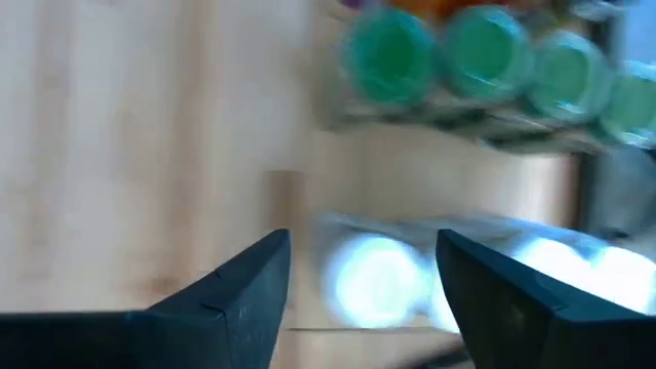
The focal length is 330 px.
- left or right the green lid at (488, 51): Right
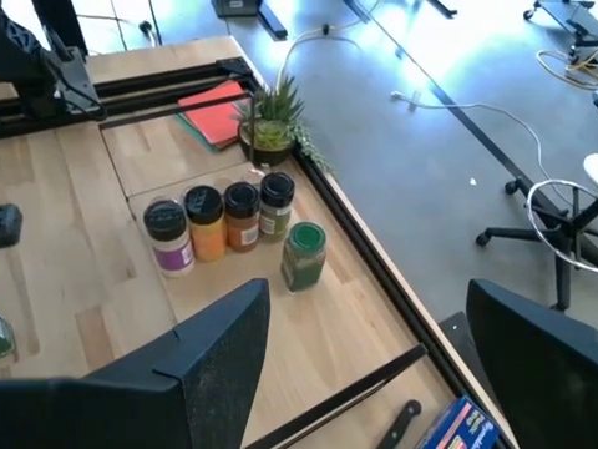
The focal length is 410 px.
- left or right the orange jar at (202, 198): Left
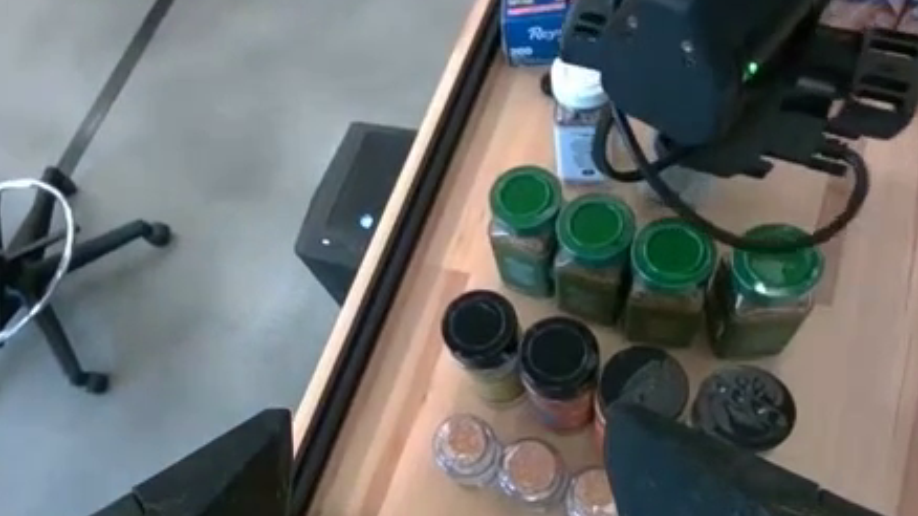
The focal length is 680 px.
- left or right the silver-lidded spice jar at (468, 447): Right
